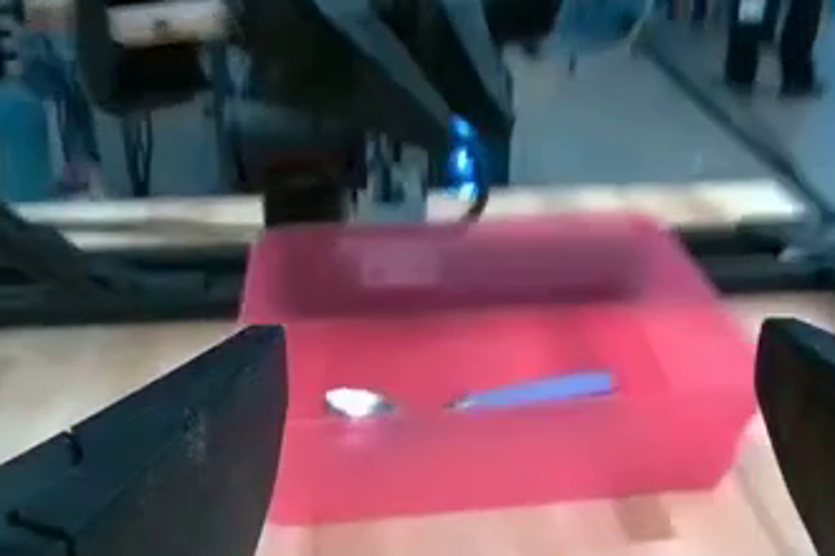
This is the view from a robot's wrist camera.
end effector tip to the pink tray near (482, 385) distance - 15 in
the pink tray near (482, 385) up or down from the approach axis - down
